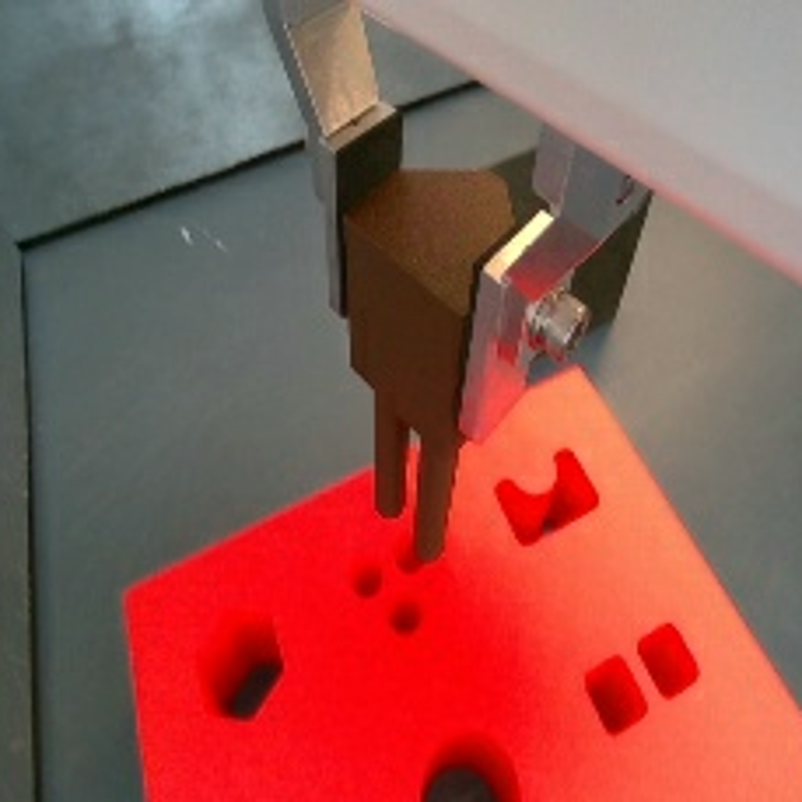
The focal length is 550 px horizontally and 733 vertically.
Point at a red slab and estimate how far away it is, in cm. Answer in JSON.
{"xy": [635, 737], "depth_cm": 19.9}
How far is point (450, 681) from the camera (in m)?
0.211
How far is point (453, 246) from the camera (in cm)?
12.9
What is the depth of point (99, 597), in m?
0.286
